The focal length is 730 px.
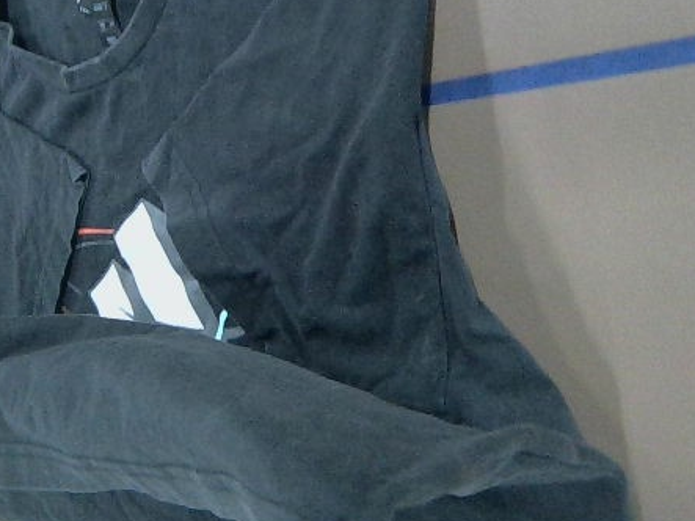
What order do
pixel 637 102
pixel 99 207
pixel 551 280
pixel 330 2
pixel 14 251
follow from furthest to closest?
pixel 14 251 → pixel 99 207 → pixel 330 2 → pixel 551 280 → pixel 637 102

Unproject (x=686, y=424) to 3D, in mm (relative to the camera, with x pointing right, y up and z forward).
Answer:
(127, -62, 290)

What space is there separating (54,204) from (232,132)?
175 mm

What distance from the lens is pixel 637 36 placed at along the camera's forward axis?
27.4 cm

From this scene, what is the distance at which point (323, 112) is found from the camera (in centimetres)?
34.0

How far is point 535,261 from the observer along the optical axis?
30.9 centimetres

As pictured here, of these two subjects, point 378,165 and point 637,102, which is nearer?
point 637,102

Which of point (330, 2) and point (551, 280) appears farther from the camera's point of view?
point (330, 2)

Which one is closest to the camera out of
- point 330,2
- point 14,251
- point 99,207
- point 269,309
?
point 330,2

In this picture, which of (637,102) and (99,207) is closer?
(637,102)

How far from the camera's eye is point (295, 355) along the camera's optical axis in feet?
1.251

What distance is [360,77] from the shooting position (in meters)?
0.327

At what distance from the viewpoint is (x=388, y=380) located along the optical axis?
35.4 cm

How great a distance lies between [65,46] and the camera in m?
0.450

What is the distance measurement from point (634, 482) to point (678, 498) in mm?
16

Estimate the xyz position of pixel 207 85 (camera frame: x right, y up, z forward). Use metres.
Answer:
(-0.076, 0.095, 0.386)

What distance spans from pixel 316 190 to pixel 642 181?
5.65 inches

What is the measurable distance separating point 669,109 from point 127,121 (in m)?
0.297

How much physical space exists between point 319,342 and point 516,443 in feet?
0.505

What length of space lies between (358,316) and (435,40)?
0.134 meters

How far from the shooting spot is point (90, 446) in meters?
0.256

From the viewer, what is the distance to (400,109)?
317 millimetres

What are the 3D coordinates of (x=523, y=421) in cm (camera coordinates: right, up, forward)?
(7.4, -6.8, 32.2)
